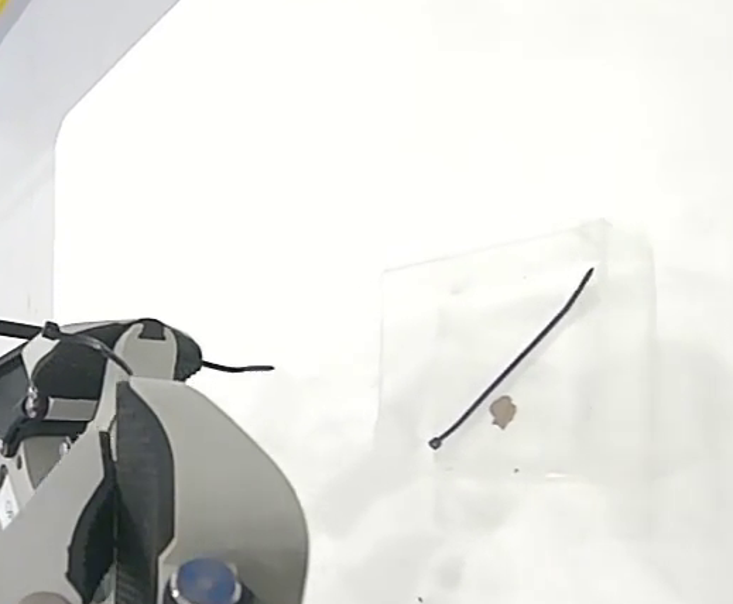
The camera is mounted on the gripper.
From the camera's point of view, which is nearer: the spot at pixel 60,59 or the spot at pixel 438,21? -> The spot at pixel 438,21
Where along the depth axis is the spot at pixel 379,205, counting from the camera? -> 40.5 cm
camera to the spot at pixel 540,188 distance pls -> 35.0 cm
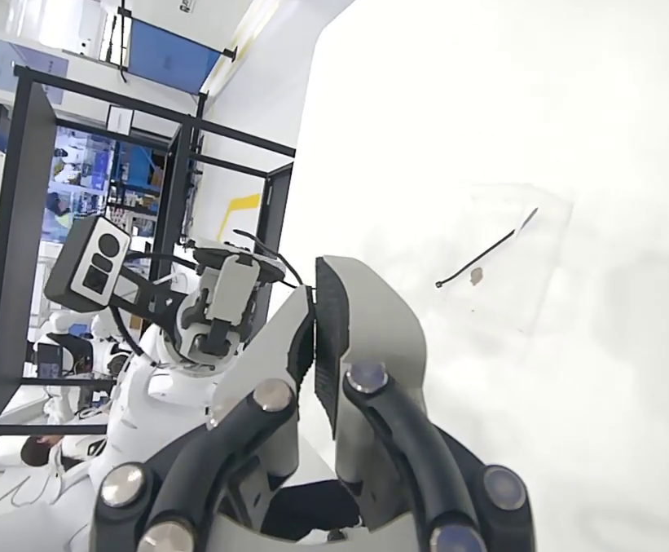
From the camera's point of view, which is nearer: the spot at pixel 454,87 or the spot at pixel 581,114? -> The spot at pixel 581,114
Where along the depth axis is the spot at pixel 425,325, counting from the camera? -> 35.0 cm
camera to the spot at pixel 279,471 distance pls -> 8.6 cm
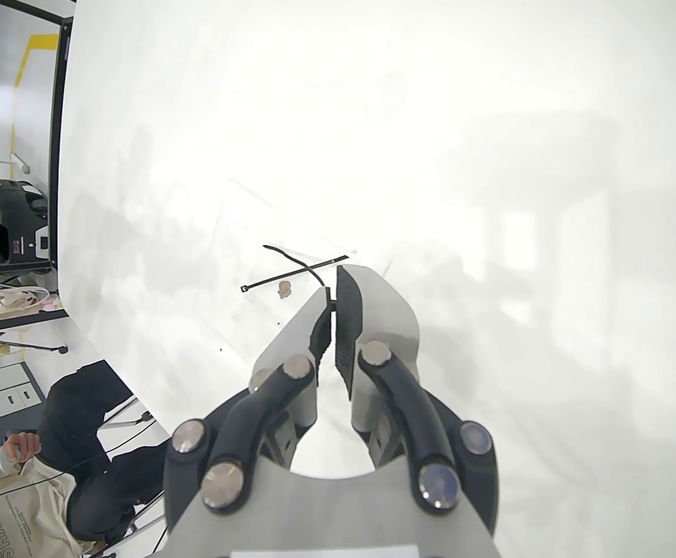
From the camera's point of view, which is nearer: the small brownish scrap near 283,288 or the spot at pixel 121,467? -> The small brownish scrap near 283,288
Where along the depth axis is the spot at pixel 117,401, counting from the camera? -> 91.2 cm
camera to the spot at pixel 532,323 distance pls -> 13.7 cm
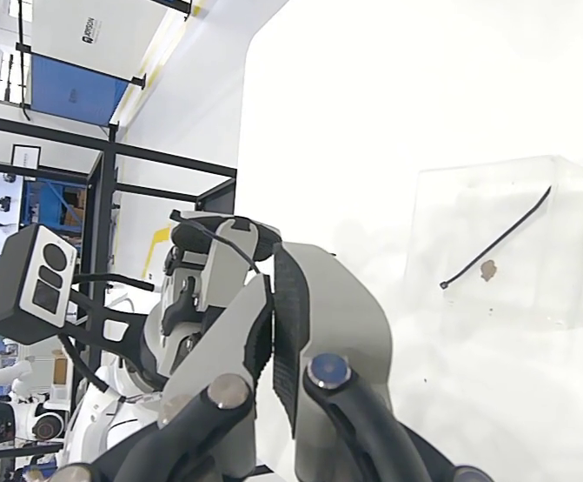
From the camera's point of view, which is nearer: the spot at pixel 474,396 or the spot at pixel 150,17? -> The spot at pixel 474,396
Where along the depth axis is the spot at pixel 475,254, counting from the camera? -> 29.9 cm
camera to the spot at pixel 537,375 distance pls -> 25.1 cm
